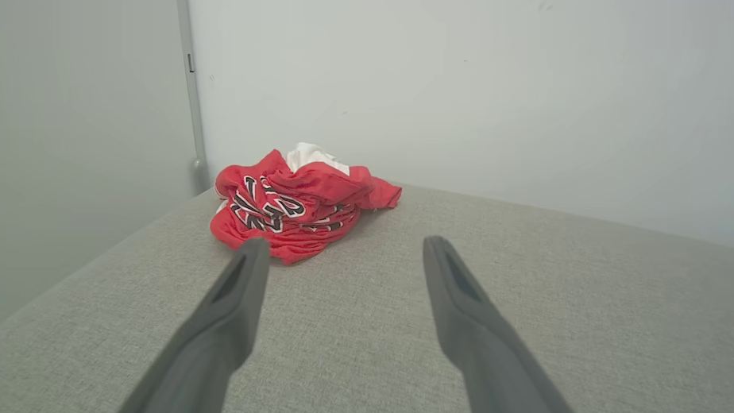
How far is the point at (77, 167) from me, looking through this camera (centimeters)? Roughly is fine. Its depth is about 60 cm.
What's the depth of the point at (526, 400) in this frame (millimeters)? Around 60 mm.
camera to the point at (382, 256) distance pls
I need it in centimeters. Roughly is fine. I'd say 37 cm.
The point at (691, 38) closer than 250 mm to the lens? no
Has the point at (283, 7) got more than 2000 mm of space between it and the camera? no
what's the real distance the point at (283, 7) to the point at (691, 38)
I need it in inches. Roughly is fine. They're about 26 in apart.
